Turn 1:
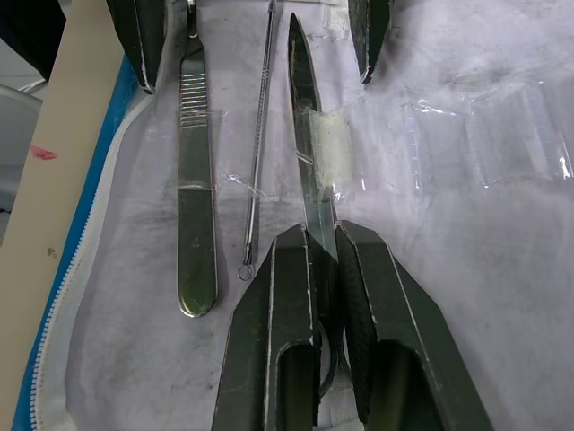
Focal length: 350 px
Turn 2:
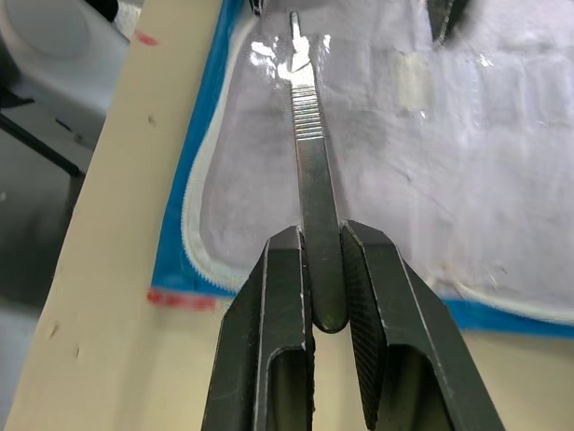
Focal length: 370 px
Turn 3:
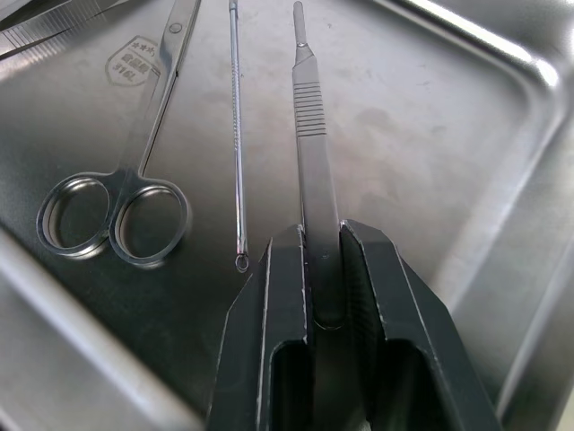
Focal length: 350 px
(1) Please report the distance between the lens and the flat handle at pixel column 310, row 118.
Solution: about 121 mm
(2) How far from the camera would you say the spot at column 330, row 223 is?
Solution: about 101 mm
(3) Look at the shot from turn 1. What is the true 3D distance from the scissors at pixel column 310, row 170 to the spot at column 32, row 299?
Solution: about 84 mm
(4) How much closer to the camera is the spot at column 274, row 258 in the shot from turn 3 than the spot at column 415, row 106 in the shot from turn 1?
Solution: 33 mm
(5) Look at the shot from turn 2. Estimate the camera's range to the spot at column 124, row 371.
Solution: about 108 mm
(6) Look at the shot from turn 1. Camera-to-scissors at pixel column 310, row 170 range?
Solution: about 106 mm
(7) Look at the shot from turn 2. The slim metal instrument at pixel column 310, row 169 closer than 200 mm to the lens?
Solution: yes
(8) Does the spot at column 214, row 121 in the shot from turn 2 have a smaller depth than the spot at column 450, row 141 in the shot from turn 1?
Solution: no
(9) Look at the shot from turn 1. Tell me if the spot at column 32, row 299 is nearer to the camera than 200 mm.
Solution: yes
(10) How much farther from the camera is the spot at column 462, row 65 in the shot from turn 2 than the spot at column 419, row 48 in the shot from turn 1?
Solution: 29 mm
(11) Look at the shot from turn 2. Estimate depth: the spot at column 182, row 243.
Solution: about 117 mm
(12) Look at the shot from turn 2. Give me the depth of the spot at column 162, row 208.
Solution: about 121 mm
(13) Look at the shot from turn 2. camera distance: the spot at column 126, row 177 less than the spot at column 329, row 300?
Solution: no
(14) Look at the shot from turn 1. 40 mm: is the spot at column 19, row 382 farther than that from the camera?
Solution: yes
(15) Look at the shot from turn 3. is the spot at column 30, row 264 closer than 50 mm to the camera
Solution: no
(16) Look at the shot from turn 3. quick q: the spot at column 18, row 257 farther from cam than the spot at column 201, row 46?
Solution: no
